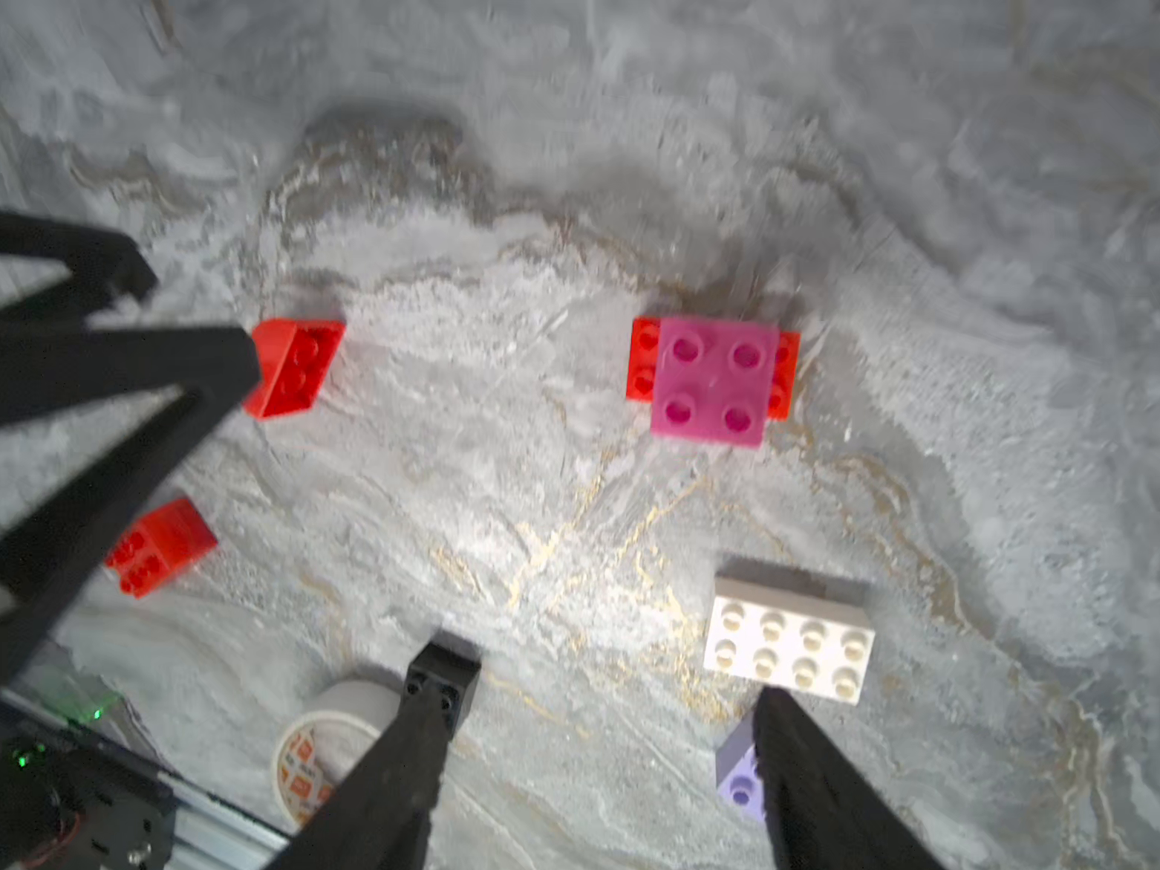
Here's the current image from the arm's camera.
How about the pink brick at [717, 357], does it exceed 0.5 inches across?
Yes.

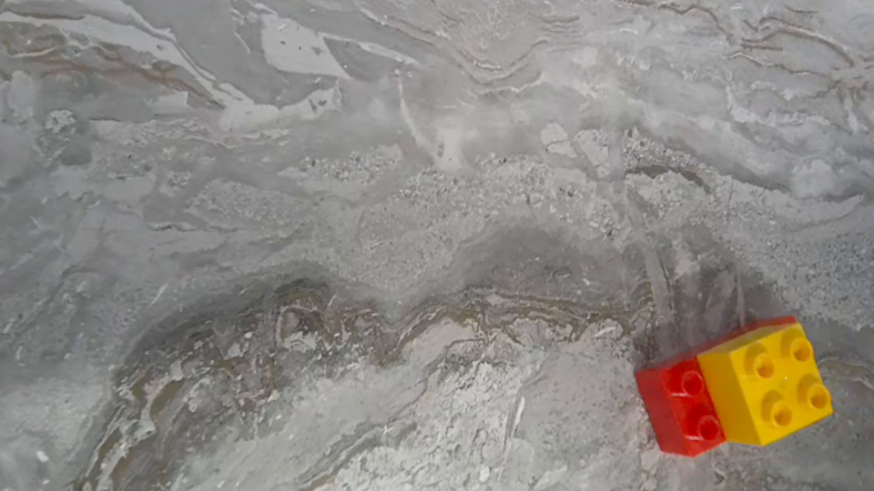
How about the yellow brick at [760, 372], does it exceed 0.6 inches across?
Yes.

